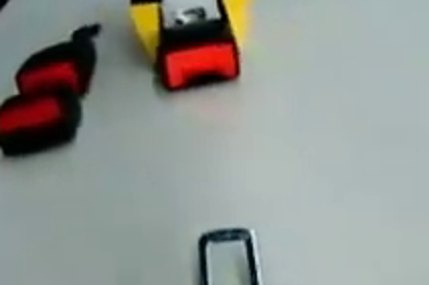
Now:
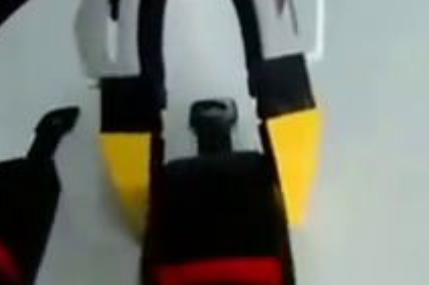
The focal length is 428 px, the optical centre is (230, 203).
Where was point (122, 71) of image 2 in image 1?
out of view
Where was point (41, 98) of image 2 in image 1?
[68, 26]
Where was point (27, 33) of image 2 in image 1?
out of view
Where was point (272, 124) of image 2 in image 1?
out of view
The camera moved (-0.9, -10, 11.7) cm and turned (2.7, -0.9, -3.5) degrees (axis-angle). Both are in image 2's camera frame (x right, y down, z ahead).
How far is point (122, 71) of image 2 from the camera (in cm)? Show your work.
Same point in image 1: out of view, so can't triangulate
Estimated depth ~ 15.5 cm
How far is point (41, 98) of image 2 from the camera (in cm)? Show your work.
Same point in image 1: (68, 26)
Lens distortion: too large to triangulate
Estimated depth ~ 30.9 cm
